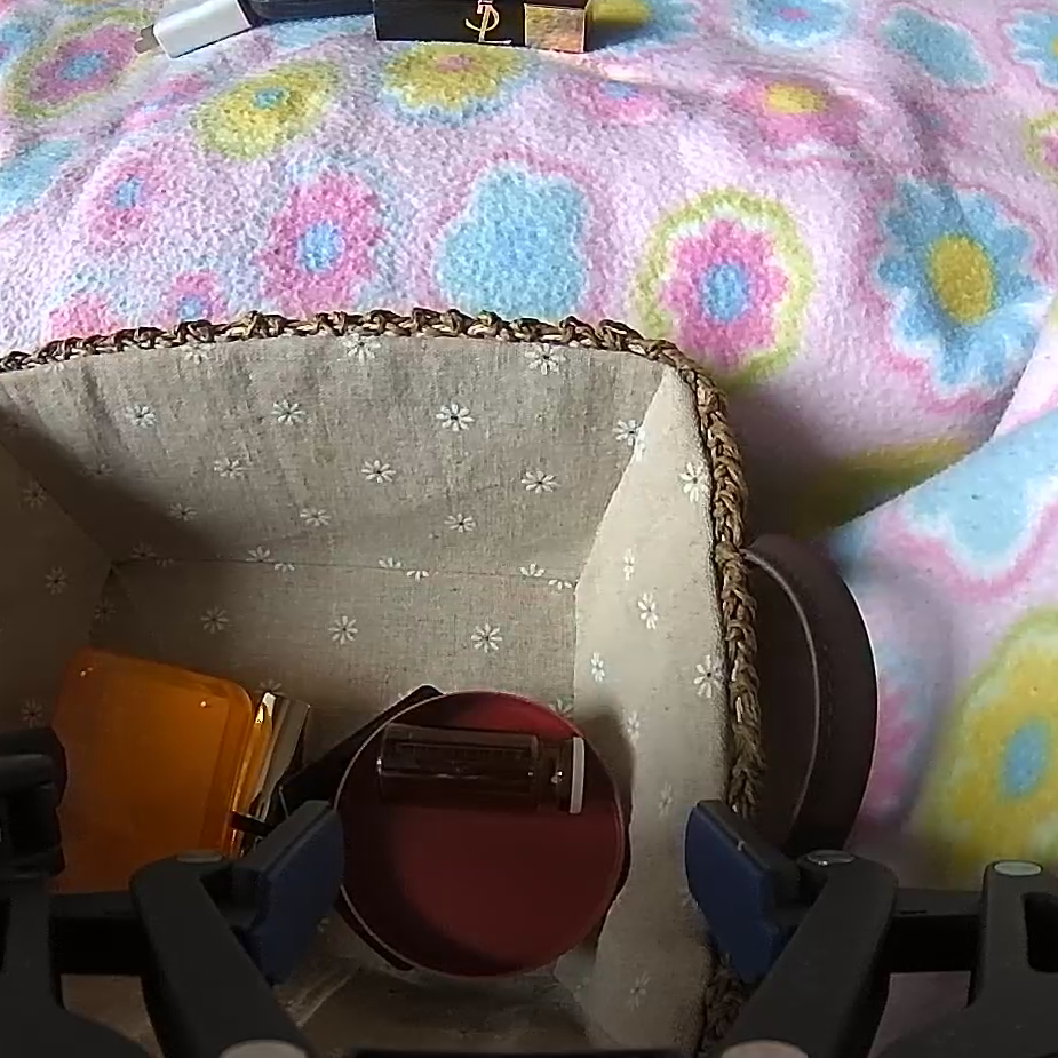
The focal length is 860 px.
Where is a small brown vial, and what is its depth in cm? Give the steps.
Position in the image: (475, 762)
Edges: (376, 761), (584, 777)
Size in pixels = sqrt((584 - 376)^2 + (777 - 761)^2) = 209 px
Actual size ≈ 5.2 cm
Distance from the camera = focal length * actual size / size in pixels = 860 * 5.2 / 209 = 21.4 cm
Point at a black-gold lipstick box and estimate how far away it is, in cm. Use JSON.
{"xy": [484, 18], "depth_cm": 24.8}
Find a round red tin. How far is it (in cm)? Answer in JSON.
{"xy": [484, 883], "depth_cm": 20.6}
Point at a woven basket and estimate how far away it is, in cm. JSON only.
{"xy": [313, 328], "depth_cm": 20.2}
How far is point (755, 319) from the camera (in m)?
0.21
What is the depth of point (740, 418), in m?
0.22
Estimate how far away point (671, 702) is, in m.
0.19
